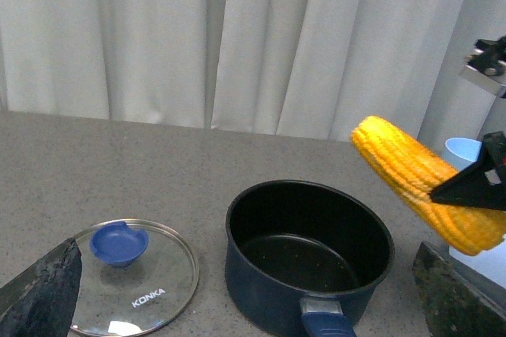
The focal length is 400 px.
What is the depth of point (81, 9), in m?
0.652
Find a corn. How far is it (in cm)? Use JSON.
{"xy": [402, 161], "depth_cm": 34.3}
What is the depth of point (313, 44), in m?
0.640
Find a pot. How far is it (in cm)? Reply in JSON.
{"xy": [311, 253], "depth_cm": 48.2}
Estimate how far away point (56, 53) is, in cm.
69.9
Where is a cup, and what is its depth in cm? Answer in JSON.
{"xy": [460, 153], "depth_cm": 60.3}
